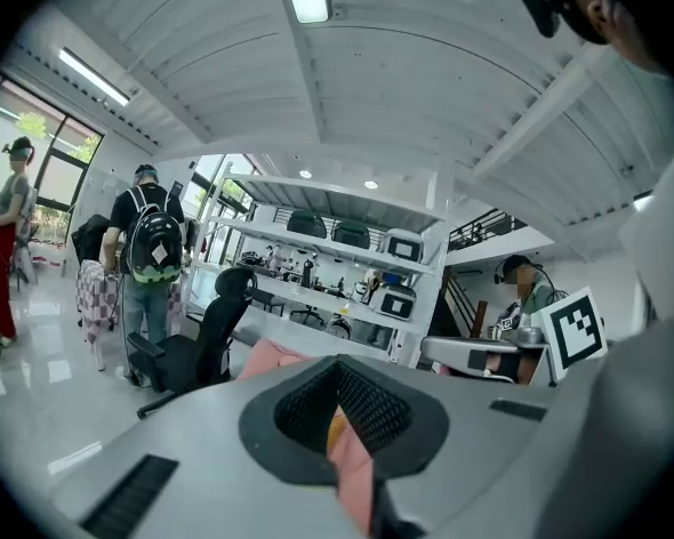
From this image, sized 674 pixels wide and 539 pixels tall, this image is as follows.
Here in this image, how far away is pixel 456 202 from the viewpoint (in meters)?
5.047

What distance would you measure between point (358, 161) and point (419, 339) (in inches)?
76.89

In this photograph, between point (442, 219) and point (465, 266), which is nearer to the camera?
point (442, 219)

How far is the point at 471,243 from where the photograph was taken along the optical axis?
14.081ft

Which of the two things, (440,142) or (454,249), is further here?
(454,249)

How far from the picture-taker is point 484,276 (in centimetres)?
395.2

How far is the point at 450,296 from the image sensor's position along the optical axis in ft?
15.103

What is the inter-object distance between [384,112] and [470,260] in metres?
4.262

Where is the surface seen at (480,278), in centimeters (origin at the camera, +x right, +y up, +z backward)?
(409.3, -25.7, -412.8)

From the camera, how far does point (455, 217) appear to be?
17.268 feet

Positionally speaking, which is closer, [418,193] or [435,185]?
[435,185]

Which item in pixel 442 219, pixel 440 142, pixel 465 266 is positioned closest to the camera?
pixel 442 219

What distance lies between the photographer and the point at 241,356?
4.756 feet

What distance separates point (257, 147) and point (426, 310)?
2.747 m

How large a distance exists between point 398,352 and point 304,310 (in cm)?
243.4

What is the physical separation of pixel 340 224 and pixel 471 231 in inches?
193.02

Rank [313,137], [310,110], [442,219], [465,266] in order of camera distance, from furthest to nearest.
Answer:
[465,266], [313,137], [310,110], [442,219]

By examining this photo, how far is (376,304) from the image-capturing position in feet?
4.258

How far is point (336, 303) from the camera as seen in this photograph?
1.274 metres

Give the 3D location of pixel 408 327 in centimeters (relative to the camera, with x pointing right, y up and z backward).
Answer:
(49.1, -39.8, -111.0)

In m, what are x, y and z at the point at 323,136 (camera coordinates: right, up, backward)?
(-0.151, 1.604, -1.760)

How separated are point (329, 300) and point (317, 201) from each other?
918mm

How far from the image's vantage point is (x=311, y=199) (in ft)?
4.940
